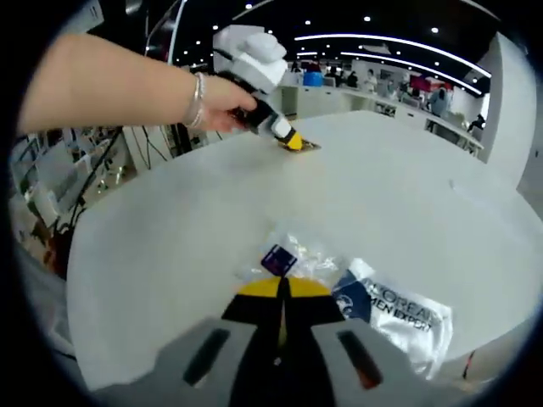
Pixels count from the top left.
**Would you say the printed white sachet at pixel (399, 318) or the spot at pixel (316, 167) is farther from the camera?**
the spot at pixel (316, 167)

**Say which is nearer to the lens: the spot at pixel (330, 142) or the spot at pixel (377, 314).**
the spot at pixel (377, 314)

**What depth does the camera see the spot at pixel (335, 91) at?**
203.7 centimetres

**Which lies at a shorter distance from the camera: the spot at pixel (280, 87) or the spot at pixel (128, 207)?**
the spot at pixel (128, 207)

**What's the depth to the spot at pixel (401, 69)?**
283.8 centimetres

